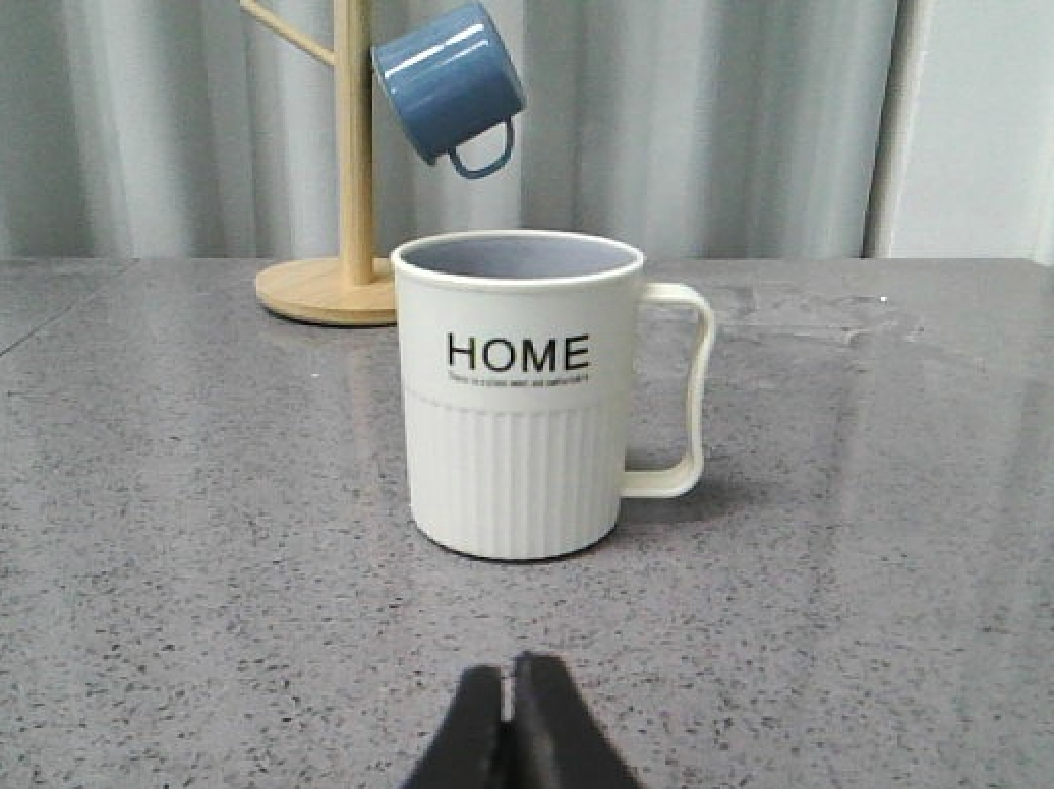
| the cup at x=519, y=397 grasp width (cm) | 10 |
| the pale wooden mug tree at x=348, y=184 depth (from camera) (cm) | 61 |
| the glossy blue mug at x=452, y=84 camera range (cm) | 55 |
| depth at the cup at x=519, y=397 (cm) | 31 |
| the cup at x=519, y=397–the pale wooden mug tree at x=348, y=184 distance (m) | 0.35 |
